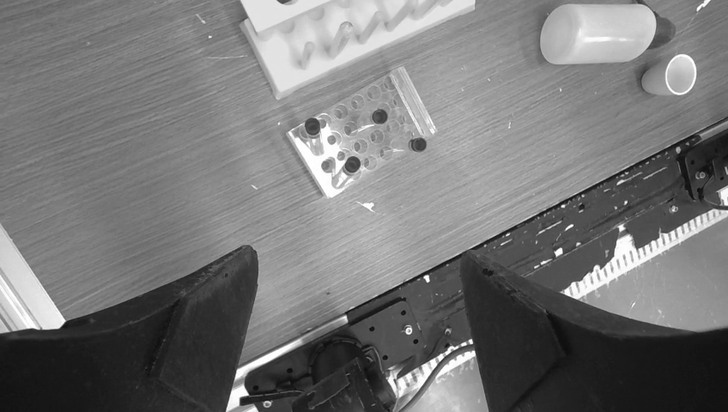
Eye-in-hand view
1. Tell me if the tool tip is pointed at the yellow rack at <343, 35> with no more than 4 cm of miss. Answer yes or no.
yes
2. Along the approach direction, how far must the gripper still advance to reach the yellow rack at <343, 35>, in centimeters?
21.8 cm
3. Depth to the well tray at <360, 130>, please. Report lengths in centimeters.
37.7 cm
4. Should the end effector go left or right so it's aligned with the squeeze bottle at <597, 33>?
right
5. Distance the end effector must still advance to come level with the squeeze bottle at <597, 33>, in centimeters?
29.6 cm
